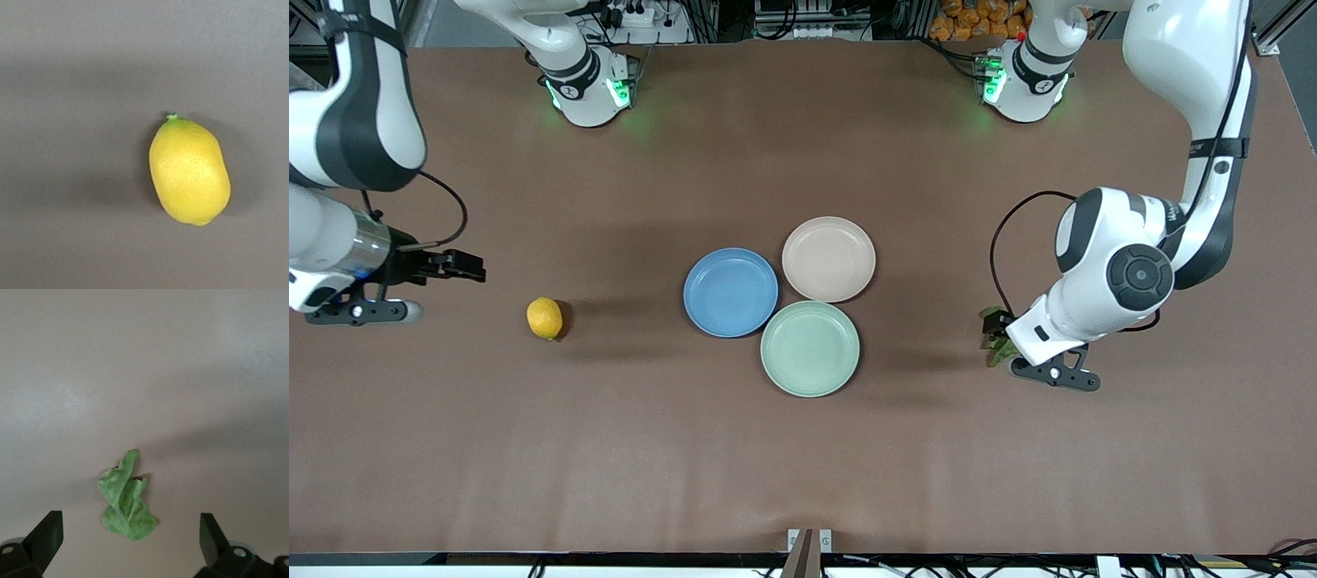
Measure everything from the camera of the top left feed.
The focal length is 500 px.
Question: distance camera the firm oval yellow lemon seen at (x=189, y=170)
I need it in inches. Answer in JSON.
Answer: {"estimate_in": 15.1}

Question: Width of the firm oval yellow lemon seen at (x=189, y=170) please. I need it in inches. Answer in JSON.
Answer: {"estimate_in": 2.4}

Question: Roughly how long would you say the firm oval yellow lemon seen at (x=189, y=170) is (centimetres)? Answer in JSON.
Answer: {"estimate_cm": 9.5}

